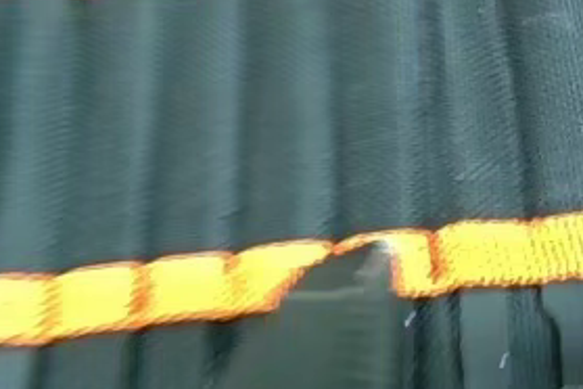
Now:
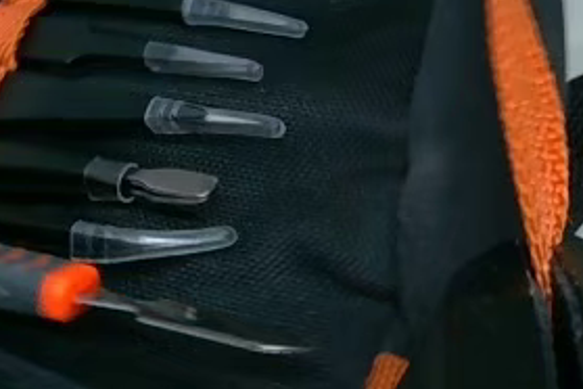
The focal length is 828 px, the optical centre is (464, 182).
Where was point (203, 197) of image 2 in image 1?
out of view
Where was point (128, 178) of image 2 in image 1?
out of view
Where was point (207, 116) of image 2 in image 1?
out of view
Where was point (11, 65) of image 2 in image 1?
out of view
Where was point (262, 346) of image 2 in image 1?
out of view
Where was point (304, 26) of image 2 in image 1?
out of view
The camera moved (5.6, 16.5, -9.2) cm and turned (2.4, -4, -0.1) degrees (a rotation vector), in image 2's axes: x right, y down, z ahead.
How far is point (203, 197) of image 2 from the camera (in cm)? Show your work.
In image 1: out of view, so can't triangulate
Estimated depth ≈ 13.3 cm
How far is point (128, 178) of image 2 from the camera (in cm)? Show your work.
In image 1: out of view, so can't triangulate
Estimated depth ≈ 13.4 cm
